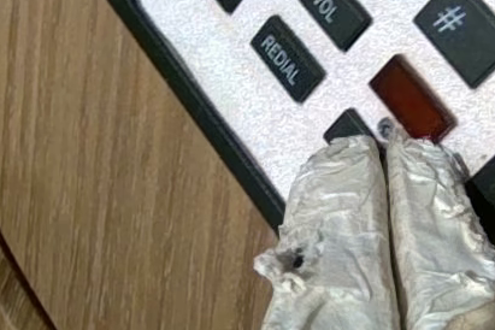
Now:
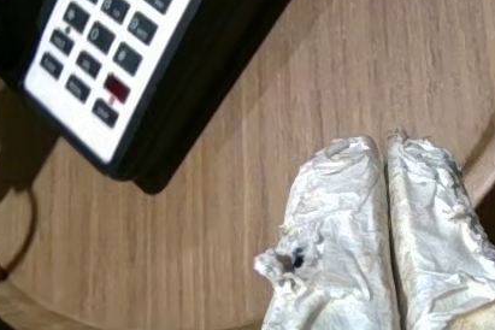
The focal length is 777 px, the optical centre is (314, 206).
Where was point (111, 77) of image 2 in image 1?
[399, 70]
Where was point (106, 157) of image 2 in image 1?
hidden
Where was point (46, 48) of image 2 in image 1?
out of view
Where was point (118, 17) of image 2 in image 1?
out of view
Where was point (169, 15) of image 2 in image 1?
out of view
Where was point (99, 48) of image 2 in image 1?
out of view
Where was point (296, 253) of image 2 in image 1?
on the gripper
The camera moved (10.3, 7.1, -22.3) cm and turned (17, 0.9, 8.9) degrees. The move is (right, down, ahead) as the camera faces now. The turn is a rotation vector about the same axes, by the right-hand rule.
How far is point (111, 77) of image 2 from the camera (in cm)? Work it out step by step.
Match in image 1: (399, 70)
Lens distortion: small
Without the rotation = (399, 70) rotated by (-17, -0.9, -8.9) degrees = (382, 291)
Disparity in x = 382 − 111 = 271 px
Pixels from centre = 382 − 314 = 68 px
Depth = (focal length × move right − pixels from centre × move ahead) ÷ disparity = (777 × 10.3 − 68 × (-22.3)) ÷ 271 = (8003.1 − (-1516.4)) ÷ 271 = 9519.5 ÷ 271 = 35.1 cm
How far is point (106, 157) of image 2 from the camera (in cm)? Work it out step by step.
Match in image 1: hidden, so can't triangulate
Depth by eye ≈ 35.1 cm
